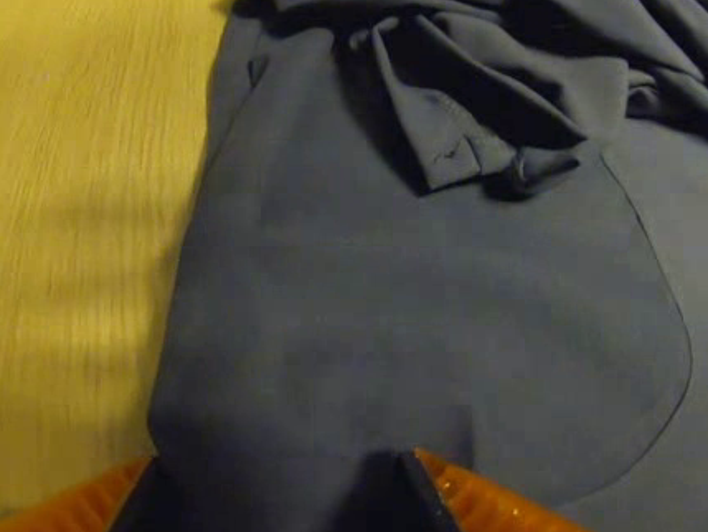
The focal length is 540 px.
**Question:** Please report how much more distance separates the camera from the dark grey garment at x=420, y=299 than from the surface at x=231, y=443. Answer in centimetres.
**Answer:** 3.8 cm

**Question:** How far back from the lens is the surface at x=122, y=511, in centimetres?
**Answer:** 10.4 cm

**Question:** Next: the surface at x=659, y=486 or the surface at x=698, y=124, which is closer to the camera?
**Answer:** The surface at x=659, y=486

